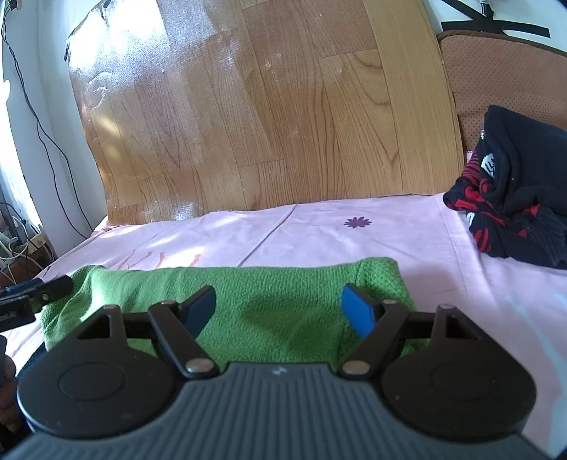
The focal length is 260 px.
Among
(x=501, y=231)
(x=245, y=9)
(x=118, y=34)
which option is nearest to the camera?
(x=501, y=231)

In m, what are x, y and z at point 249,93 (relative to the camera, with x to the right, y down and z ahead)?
(-0.040, -0.211, 0.374)

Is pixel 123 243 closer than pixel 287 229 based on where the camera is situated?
No

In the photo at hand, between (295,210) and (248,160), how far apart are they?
0.394 feet

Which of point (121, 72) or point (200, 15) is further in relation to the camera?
point (121, 72)

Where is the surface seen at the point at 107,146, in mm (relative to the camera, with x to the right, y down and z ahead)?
(-407, -195, 523)

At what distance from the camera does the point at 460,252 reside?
7.95 inches

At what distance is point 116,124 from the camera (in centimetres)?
48.2

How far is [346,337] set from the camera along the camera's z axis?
12.7 cm

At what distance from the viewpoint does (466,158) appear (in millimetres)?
292

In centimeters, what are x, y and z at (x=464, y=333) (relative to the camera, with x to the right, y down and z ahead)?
(6.2, 3.5, 6.5)

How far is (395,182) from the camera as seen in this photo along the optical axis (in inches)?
14.03

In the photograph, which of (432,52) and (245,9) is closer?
(432,52)

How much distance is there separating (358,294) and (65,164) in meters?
0.875

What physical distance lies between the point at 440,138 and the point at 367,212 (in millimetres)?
154

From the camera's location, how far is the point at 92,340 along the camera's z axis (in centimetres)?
5.6

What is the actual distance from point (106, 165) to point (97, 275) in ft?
1.475

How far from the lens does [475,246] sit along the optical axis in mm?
201

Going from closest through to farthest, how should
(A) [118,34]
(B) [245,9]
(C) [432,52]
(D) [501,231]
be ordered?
(D) [501,231] → (C) [432,52] → (B) [245,9] → (A) [118,34]

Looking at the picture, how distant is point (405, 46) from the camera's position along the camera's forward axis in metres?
0.265

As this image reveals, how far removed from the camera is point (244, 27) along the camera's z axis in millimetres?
319

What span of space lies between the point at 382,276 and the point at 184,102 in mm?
439

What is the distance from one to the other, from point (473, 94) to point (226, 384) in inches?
16.27
